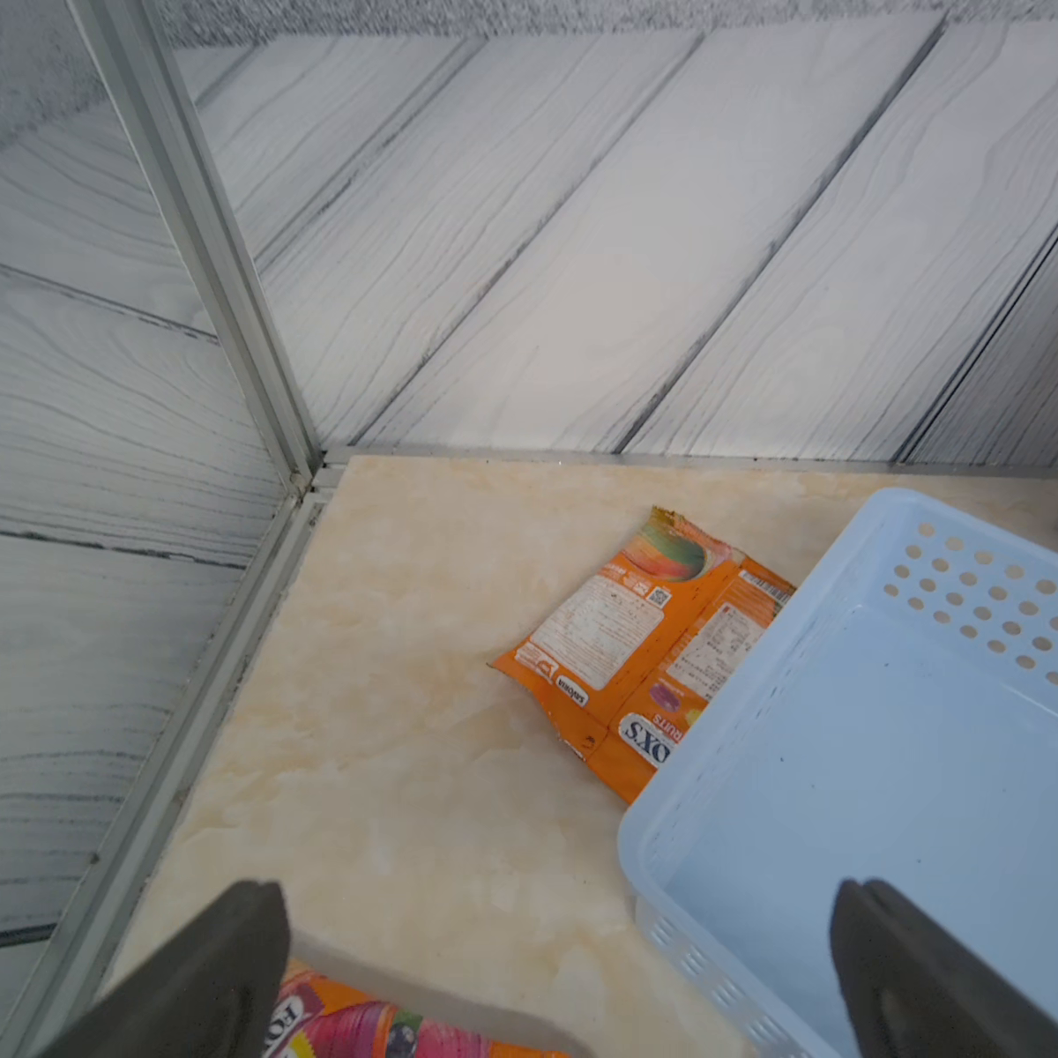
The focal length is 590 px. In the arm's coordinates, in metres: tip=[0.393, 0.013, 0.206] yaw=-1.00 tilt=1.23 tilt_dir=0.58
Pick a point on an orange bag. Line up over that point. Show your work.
Orange bag: at (639, 648)
Where the gripper would land: (549, 1050)
Offset right in the image ≈ 0.053 m
Offset up in the image ≈ 0.164 m
Image right, in the arm's axes = (cos(yaw), sin(yaw)) = (cos(-1.00), sin(-1.00)) = (0.540, -0.841)
Image up, in the arm's axes = (-sin(yaw), cos(yaw)) = (0.841, 0.540)
Move = offset right × image right + offset up × image up = 0.053 × (0.540, -0.841) + 0.164 × (0.841, 0.540) = (0.167, 0.044) m
Goal = tip + move = (0.393, 0.013) + (0.167, 0.044) = (0.560, 0.057) m
Distance to move = √(0.167² + 0.044²) = 0.173 m
Already lined up (within 0.02 m)? 0.173 ≥ 0.02, so no
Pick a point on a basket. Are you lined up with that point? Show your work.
Basket: at (992, 733)
Where the gripper would land: (549, 1050)
Offset right in the image ≈ 0.236 m
Offset up in the image ≈ 0.123 m
Image right, in the arm's axes = (cos(yaw), sin(yaw)) = (cos(-1.00), sin(-1.00)) = (0.540, -0.841)
Image up, in the arm's axes = (-sin(yaw), cos(yaw)) = (0.841, 0.540)
Move = offset right × image right + offset up × image up = 0.236 × (0.540, -0.841) + 0.123 × (0.841, 0.540) = (0.231, -0.132) m
Goal = tip + move = (0.393, 0.013) + (0.231, -0.132) = (0.624, -0.119) m
Distance to move = √(0.231² + (-0.132)²) = 0.266 m
Lined up (within 0.02 m)? 0.266 ≥ 0.02, so no
